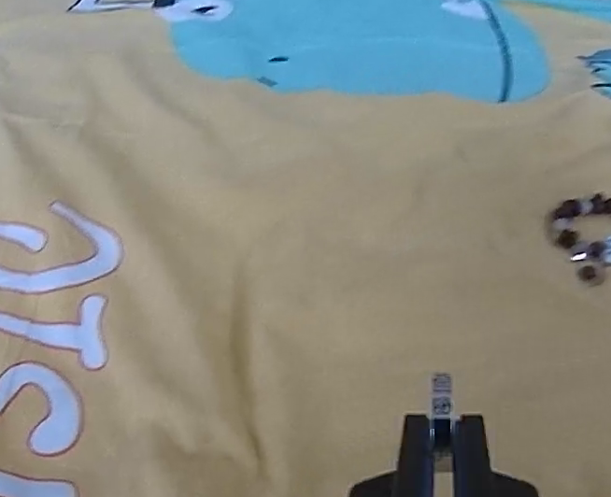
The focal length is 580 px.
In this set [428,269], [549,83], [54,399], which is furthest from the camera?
[549,83]

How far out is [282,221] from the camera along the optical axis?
30.2cm

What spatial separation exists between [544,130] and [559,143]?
1.5 centimetres

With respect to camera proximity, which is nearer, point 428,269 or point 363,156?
point 428,269

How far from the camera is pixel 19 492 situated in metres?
0.197

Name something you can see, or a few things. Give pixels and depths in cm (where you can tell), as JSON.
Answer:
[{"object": "yellow bedspread", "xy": [171, 138], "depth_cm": 35.4}, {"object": "small silver ring", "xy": [442, 389]}]

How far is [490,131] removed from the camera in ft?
1.149

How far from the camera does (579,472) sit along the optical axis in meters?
0.201

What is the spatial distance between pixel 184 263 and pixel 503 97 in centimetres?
25.2

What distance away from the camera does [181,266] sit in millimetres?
283

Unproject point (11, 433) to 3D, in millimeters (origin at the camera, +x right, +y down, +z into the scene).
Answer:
(-132, 75, 216)

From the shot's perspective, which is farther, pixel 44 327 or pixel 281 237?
pixel 281 237

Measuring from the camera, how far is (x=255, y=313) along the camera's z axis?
0.866 feet

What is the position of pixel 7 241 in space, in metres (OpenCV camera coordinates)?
(-0.172, -0.006, 0.295)

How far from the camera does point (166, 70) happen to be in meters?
0.418

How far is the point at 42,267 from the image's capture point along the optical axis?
0.282m

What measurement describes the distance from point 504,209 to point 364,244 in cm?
8.4

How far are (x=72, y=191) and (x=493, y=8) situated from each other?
1.360ft
